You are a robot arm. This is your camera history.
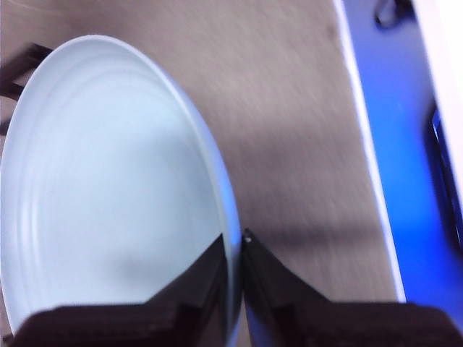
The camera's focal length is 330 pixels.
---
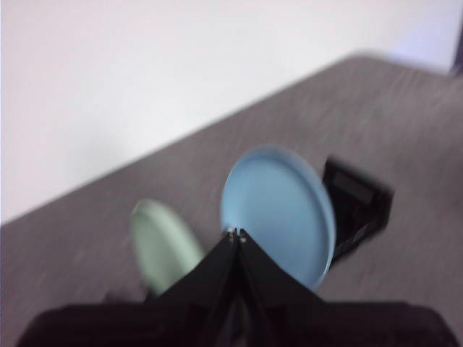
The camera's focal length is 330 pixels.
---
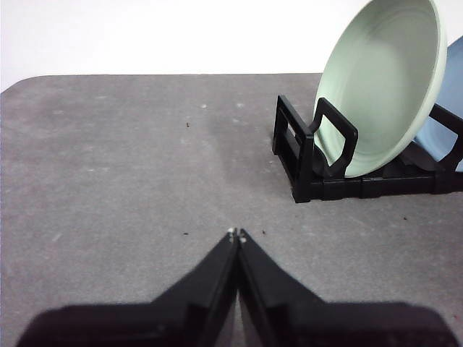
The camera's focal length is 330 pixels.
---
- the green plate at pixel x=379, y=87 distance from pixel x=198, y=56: 0.448m
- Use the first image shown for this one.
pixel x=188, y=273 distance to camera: 0.093m
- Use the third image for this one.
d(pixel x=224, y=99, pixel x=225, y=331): 0.522m
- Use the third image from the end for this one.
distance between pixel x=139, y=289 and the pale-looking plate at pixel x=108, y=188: 0.061m
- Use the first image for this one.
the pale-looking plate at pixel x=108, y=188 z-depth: 0.194m
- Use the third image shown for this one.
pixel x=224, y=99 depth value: 0.591m
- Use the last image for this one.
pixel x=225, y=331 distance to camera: 0.103m
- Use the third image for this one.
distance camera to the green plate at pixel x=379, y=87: 0.359m
